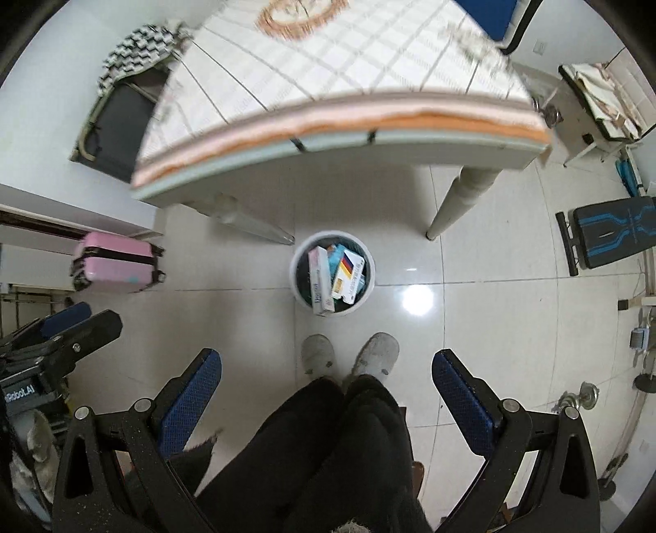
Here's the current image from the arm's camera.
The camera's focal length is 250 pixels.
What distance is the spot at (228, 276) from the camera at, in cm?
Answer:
about 108.9 cm
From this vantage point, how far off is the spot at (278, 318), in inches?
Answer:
about 40.3 in
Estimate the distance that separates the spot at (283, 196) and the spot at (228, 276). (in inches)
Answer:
about 17.1 in
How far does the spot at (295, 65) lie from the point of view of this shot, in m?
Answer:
about 0.281 m
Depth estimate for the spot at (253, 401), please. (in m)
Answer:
about 1.031 m
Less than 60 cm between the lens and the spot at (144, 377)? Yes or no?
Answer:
no
